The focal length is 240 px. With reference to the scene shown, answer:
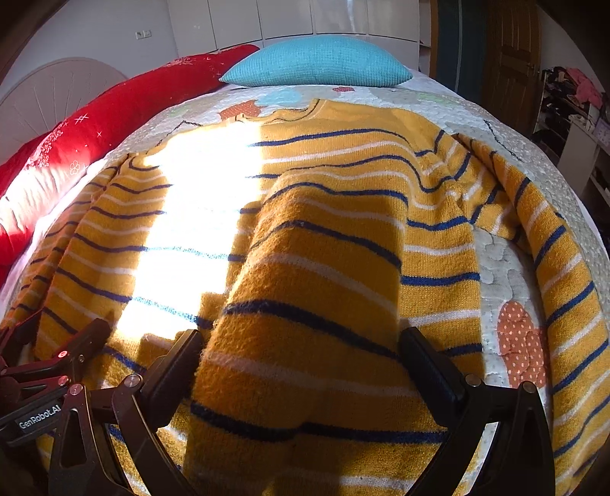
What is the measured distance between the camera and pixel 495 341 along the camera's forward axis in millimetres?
89

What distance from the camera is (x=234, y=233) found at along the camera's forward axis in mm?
147

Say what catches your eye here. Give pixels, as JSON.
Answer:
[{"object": "quilted bedspread", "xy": [506, 274]}]

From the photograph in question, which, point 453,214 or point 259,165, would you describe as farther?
point 259,165

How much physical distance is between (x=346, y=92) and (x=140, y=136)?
17.76 inches

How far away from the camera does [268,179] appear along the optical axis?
17.9cm

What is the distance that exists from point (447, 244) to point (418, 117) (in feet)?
0.639

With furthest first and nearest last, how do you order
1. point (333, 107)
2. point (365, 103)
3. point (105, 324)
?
point (365, 103), point (333, 107), point (105, 324)

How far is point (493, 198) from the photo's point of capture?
0.444 feet

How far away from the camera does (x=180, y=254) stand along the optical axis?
5.57 inches

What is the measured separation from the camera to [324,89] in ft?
1.197

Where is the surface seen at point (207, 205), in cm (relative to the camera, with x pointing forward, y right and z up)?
(17.0, -7.4, 4.5)

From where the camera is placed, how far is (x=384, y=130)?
0.170m

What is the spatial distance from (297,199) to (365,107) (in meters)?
0.220

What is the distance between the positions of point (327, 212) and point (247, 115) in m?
0.306

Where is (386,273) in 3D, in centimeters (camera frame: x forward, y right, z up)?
(10.0, 3.8, -0.5)

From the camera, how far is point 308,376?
7.2cm

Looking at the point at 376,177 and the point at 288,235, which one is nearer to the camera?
the point at 288,235
